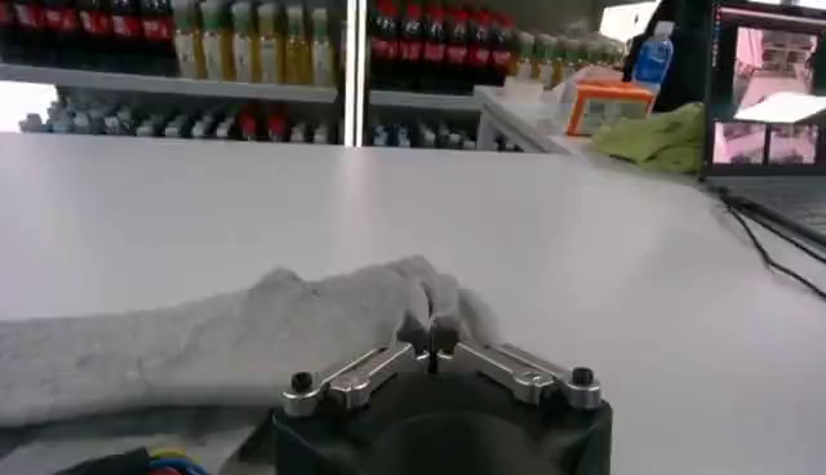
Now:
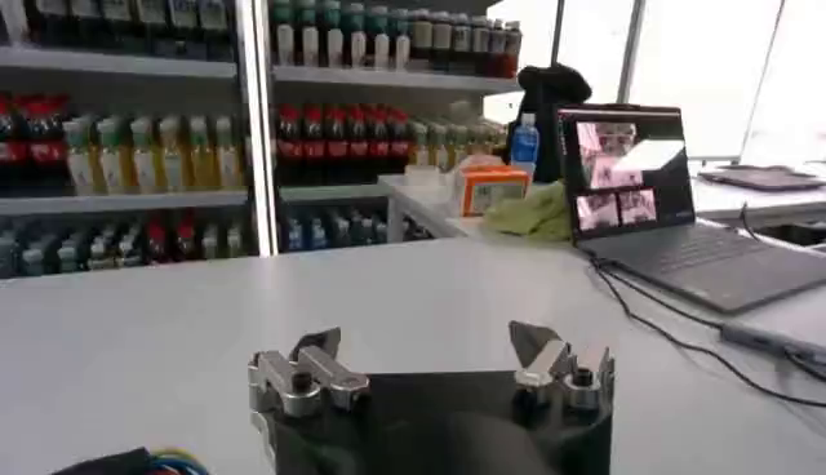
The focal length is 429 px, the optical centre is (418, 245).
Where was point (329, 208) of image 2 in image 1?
[418, 118]
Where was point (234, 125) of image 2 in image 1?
[330, 17]
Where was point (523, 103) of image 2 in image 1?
[655, 14]
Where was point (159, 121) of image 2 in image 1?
[258, 6]
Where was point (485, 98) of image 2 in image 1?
[607, 10]
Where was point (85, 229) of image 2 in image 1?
[189, 113]
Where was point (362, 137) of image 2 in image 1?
[461, 41]
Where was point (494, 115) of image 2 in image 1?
[614, 31]
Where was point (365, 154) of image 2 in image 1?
[463, 61]
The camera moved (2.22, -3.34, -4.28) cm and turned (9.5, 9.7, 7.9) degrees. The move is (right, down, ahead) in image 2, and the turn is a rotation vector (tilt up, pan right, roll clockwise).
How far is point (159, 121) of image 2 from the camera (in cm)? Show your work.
Match in image 1: (258, 6)
Lens distortion: small
Corrected for the turn = (258, 6) rotated by (-9.5, -9.7, -7.9) degrees = (157, 105)
Parallax in y = 105 − 121 = -16 px
Pixels from centre = 105 − 245 = -140 px
Depth = (focal length × move down − pixels from centre × move ahead) / parallax = (429 × (-3.34) − (-140) × (-4.28)) / (-16) = (-1432.86 − 599.2) / (-16) = -2032.06 / (-16) = 127.0 cm
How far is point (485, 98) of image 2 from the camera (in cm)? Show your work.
Match in image 1: (607, 10)
Lens distortion: small
Corrected for the turn = (607, 10) rotated by (-9.5, -9.7, -7.9) degrees = (491, 89)
Parallax in y = 89 − 98 = -9 px, too small to triangulate
Estimated depth ≈ 184.6 cm
